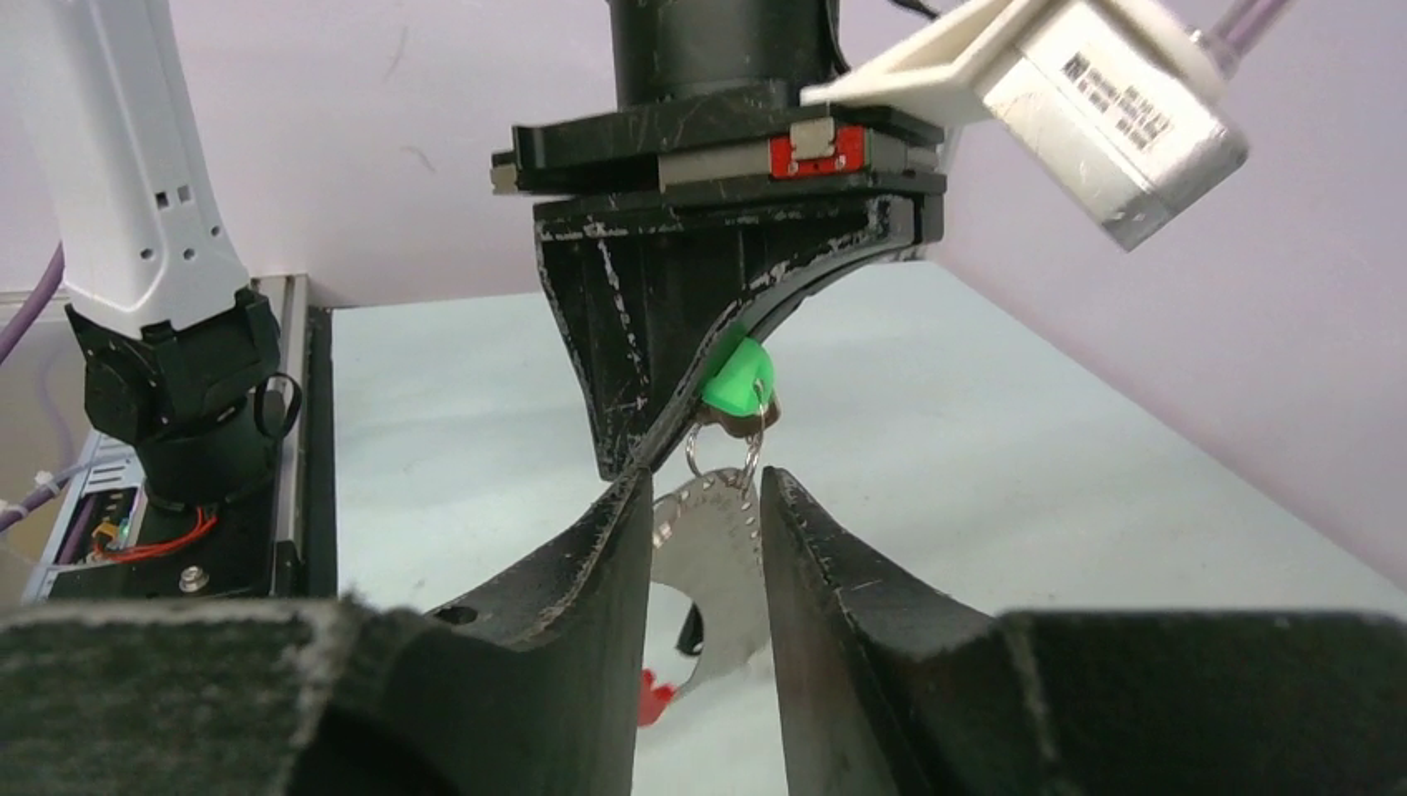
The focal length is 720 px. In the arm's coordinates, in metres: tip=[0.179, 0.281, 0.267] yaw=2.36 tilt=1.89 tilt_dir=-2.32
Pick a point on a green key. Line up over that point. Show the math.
Green key: pixel (735, 373)
Going straight down, the gripper lands: below the image
Offset right in the image ~ 0.008 m
Offset up in the image ~ 0.050 m
Image right, in the arm's axes = (cos(yaw), sin(yaw)) = (cos(2.36), sin(2.36)) = (-0.710, 0.704)
Image up, in the arm's axes = (-sin(yaw), cos(yaw)) = (-0.704, -0.710)
Move = offset right * image right + offset up * image up = 0.008 * (-0.710, 0.704) + 0.050 * (-0.704, -0.710) = (-0.041, -0.030) m
Goal = tip + move = (0.179, 0.281) + (-0.041, -0.030) = (0.138, 0.251) m
Distance to move = sqrt((-0.041)**2 + (-0.030)**2) = 0.051 m
Lined up before moving (within 0.02 m)? 0.051 >= 0.02, so no
